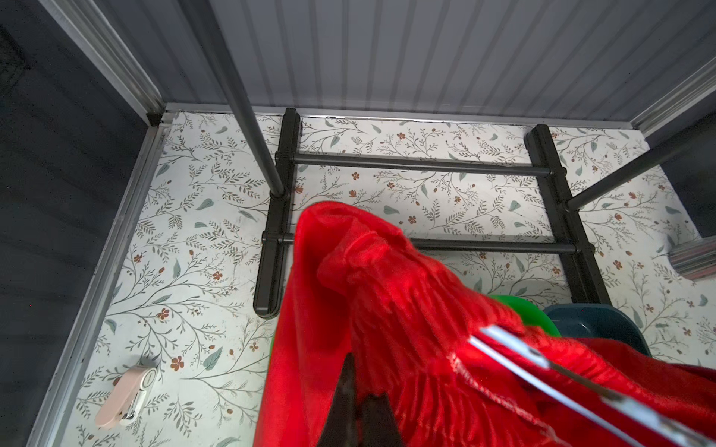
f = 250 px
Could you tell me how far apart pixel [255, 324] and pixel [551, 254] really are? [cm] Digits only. 54.4
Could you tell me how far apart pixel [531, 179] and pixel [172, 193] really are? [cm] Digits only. 72.4
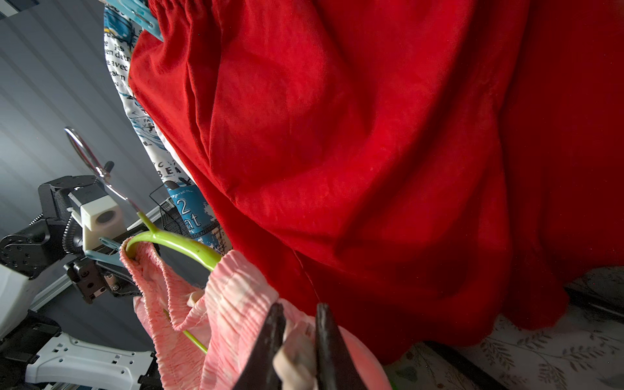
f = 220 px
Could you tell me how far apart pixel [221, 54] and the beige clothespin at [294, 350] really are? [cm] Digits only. 21.6
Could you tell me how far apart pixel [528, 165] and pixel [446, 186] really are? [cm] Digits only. 9.6
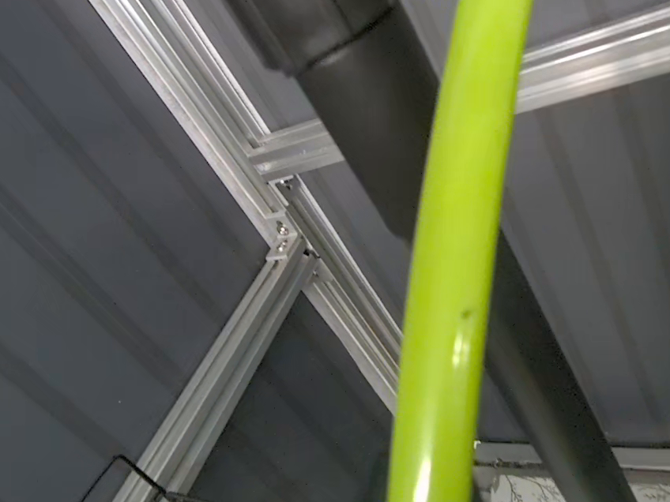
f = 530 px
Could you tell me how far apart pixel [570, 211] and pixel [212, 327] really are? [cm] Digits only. 31.4
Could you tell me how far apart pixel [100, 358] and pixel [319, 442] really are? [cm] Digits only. 24.0
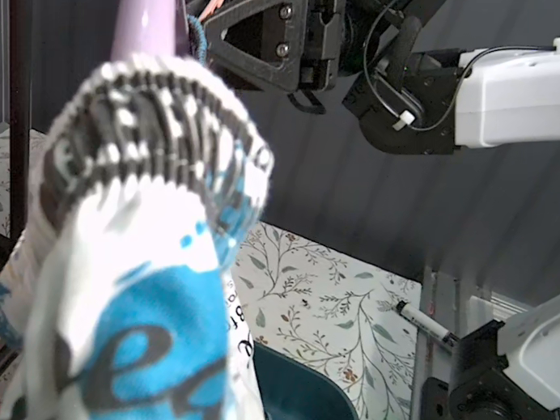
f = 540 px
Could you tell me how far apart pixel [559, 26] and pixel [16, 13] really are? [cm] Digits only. 58.8
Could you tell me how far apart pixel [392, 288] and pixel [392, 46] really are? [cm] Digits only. 46.4
